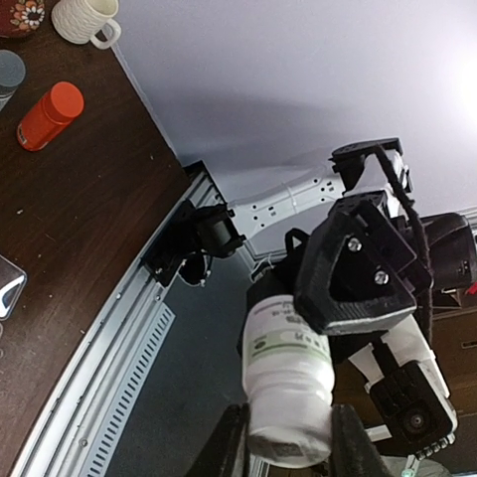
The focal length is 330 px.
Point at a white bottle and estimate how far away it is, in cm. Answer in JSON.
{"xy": [288, 370], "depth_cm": 9.2}
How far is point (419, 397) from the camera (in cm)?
15.9
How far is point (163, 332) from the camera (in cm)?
54.1
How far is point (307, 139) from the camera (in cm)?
67.1
